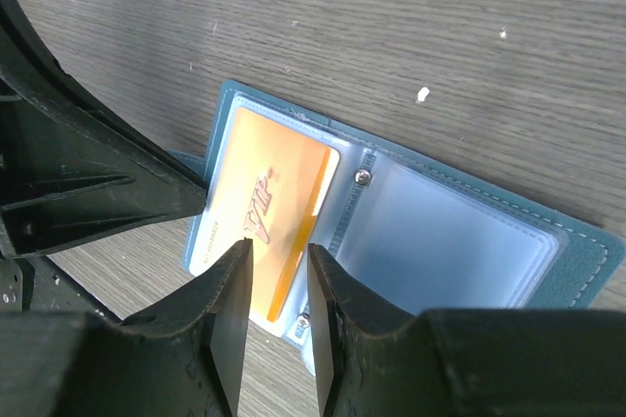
Please estimate the fingertips' distance from the orange-gold credit card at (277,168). (in cm)
3.6
